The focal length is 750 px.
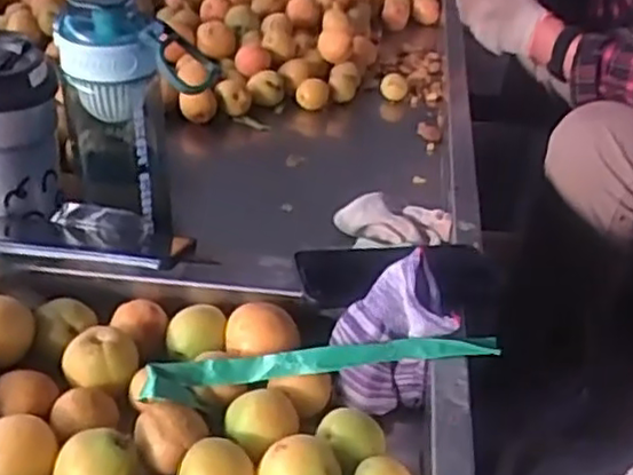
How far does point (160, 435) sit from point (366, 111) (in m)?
0.689

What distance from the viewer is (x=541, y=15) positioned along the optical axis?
3.357ft

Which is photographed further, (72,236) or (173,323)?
(72,236)

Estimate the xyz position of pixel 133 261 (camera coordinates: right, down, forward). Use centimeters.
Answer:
(-13.9, 1.9, 59.1)

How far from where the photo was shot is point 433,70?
1.161 metres

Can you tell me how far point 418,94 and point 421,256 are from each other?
586mm

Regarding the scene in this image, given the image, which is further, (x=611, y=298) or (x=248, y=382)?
(x=611, y=298)

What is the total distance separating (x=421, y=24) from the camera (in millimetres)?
1381

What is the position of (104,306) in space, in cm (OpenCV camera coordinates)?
(-17.2, 5.7, 63.2)

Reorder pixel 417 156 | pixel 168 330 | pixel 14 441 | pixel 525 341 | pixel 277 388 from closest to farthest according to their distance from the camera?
1. pixel 14 441
2. pixel 277 388
3. pixel 168 330
4. pixel 417 156
5. pixel 525 341

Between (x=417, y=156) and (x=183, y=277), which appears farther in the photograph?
(x=417, y=156)

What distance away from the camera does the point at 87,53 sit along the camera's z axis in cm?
58.7

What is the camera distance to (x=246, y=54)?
3.479ft

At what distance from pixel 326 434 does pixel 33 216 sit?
0.342m

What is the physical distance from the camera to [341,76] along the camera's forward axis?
1.073 metres

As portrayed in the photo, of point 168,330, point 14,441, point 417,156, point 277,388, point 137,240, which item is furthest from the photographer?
point 417,156

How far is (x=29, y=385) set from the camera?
1.749 ft

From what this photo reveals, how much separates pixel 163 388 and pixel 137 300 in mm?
103

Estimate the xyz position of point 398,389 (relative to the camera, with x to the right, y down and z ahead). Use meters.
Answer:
(0.063, 0.117, 0.570)

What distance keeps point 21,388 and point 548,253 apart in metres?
0.758

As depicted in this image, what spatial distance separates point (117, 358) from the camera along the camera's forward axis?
0.551 metres

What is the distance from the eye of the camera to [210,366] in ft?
1.776

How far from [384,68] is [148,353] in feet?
2.324
